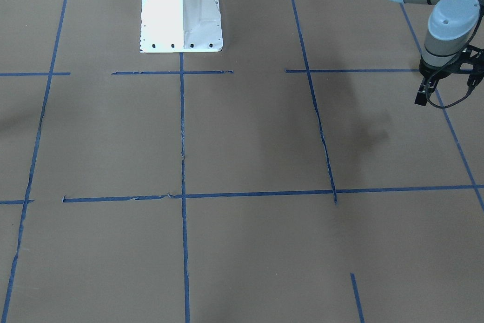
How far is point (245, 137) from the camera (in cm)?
91.4
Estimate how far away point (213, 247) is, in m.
0.784
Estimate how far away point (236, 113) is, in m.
0.946
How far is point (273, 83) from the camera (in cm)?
99.5
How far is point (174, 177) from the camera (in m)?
0.856
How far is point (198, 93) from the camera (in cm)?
96.4
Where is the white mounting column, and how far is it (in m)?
(173, 20), 1.004 m
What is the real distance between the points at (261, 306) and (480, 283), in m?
0.543
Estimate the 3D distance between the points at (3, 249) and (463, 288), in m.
1.105
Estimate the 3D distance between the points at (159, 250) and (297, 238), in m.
0.343
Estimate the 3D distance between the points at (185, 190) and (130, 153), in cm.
18.5
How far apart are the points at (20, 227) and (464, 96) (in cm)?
133.5
